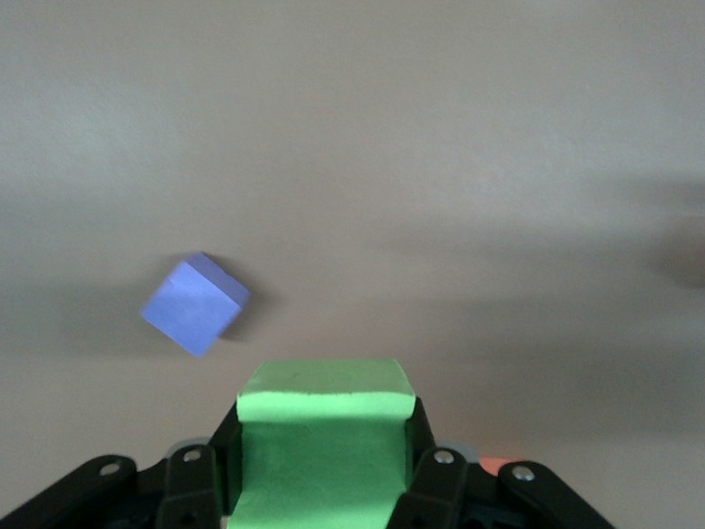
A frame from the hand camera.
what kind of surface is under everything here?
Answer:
a plain, smooth grey surface
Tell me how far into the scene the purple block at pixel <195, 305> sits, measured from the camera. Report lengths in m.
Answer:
0.349
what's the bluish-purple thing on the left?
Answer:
a small block
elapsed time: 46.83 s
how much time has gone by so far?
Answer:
46.83 seconds
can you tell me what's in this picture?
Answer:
a black gripper holds a green block above a plain grey surface, with a bluish-purple block lying nearby and a bit of something reddish peeking out behind the gripper.
